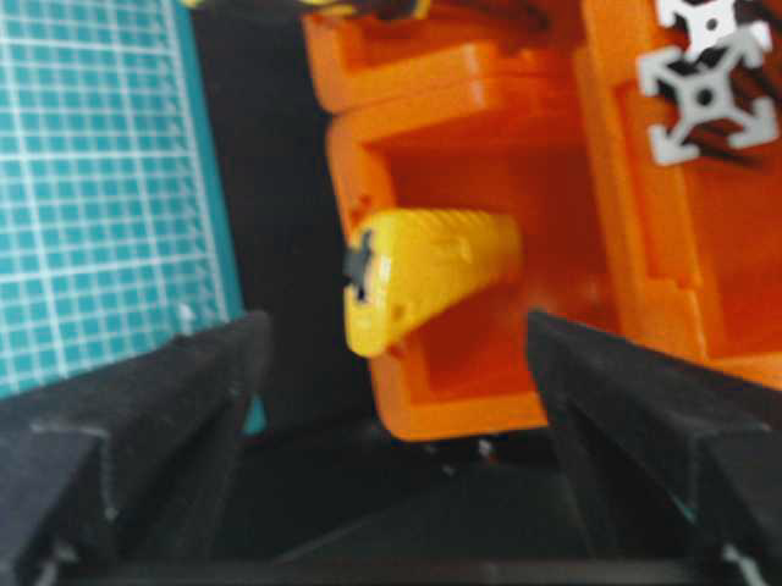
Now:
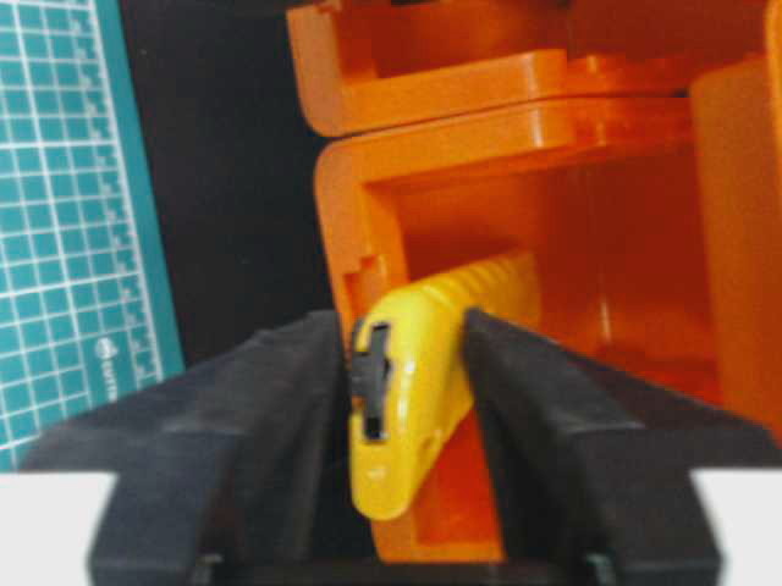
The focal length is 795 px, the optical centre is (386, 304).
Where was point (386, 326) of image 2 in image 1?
[371, 232]
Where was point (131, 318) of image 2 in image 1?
[205, 290]
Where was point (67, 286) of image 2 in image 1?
[156, 262]
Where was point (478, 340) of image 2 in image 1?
on the gripper
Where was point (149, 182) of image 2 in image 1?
[218, 185]
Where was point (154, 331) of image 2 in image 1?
[222, 302]
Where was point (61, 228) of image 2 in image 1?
[152, 219]
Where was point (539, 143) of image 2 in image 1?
[483, 105]
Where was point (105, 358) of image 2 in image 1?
[185, 320]
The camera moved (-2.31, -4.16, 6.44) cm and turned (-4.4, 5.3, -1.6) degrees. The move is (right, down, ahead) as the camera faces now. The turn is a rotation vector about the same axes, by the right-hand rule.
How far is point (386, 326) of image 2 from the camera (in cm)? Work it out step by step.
Same point in image 1: (371, 232)
Lens distortion: small
Corrected for the turn = (371, 232) rotated by (4.4, -5.3, 1.6) degrees = (299, 168)
Disparity in y = 168 − 326 = -158 px
Pixels from centre = 168 − 304 = -136 px
Depth = (focal length × move down − pixels from centre × move ahead) / disparity = (795 × (-4.16) − (-136) × 6.44) / (-158) = (-3307.2 − (-875.84)) / (-158) = -2431.36 / (-158) = 15.4 cm
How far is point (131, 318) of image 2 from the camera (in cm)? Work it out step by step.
Same point in image 1: (205, 290)
Lens distortion: small
Corrected for the turn = (205, 290) rotated by (4.4, -5.3, 1.6) degrees = (126, 221)
Disparity in y = 221 − 318 = -97 px
Pixels from centre = 221 − 304 = -83 px
Depth = (focal length × move down − pixels from centre × move ahead) / disparity = (795 × (-4.16) − (-83) × 6.44) / (-97) = (-3307.2 − (-534.52)) / (-97) = -2772.68 / (-97) = 28.6 cm
